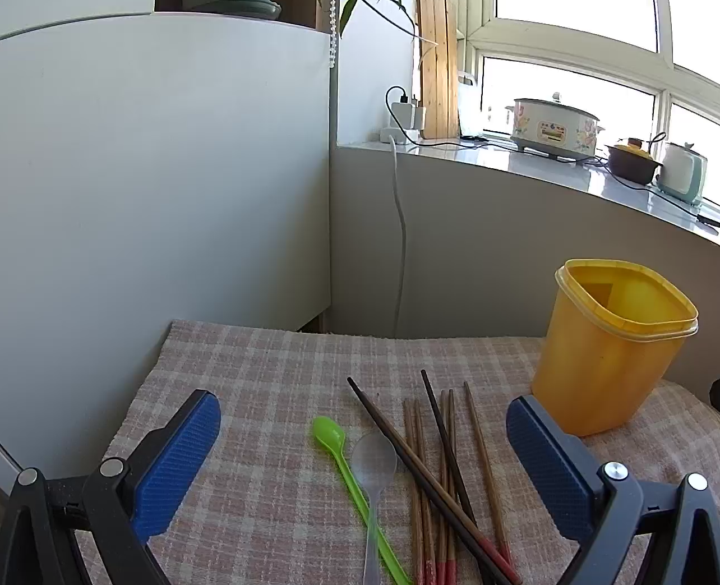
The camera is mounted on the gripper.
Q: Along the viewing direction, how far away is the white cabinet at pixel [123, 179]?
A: Roughly 29.6 cm
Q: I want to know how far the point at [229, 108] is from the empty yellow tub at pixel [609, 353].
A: Roughly 47.6 cm
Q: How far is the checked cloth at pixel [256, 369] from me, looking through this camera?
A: Roughly 29.9 cm
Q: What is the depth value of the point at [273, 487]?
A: Roughly 20.0 cm
